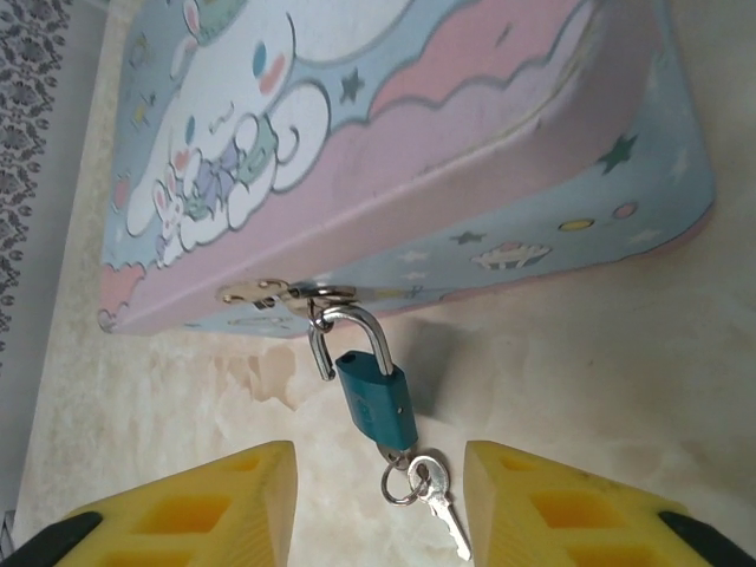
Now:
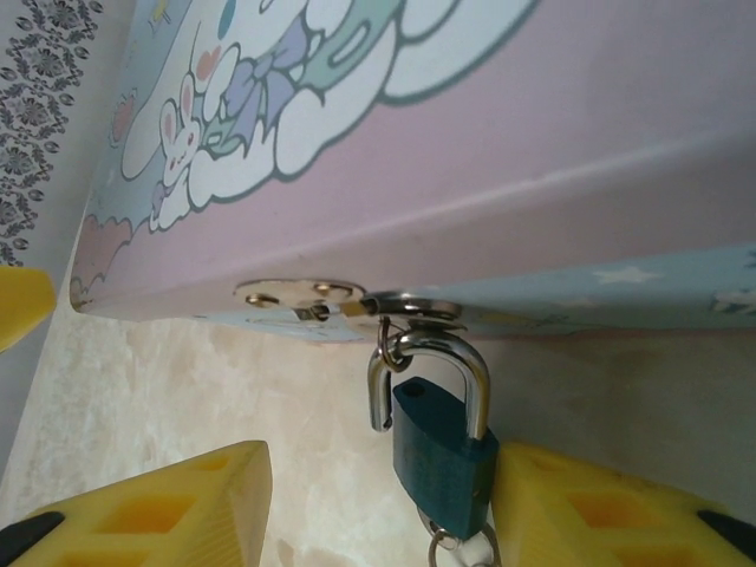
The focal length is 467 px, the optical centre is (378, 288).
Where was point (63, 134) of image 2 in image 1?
[33, 197]
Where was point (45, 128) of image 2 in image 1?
[17, 194]
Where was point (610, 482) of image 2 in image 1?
on the gripper
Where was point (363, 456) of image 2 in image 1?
hidden
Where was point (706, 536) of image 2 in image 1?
on the gripper
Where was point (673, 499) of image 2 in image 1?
on the gripper
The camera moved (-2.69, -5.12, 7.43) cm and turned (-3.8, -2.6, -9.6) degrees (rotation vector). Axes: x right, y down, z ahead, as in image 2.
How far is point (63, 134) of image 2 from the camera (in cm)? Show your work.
In image 1: (33, 197)
Lens distortion: small
With the camera's turn undone = (33, 197) rotated by (3.8, 2.6, 9.6) degrees = (81, 114)
Parallax in y = 114 - 134 = -20 px
Pixels from centre = 114 - 288 = -174 px
Depth = (focal length · move down - pixels from centre · move ahead) / parallax = (467 · (-5.12) - (-174) · 7.43) / (-20) = (-2391.04 - (-1292.82)) / (-20) = -1098.22 / (-20) = 54.9 cm
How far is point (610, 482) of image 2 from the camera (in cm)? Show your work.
In image 1: it moves with the camera, so can't triangulate
Estimated depth ≈ 7.2 cm
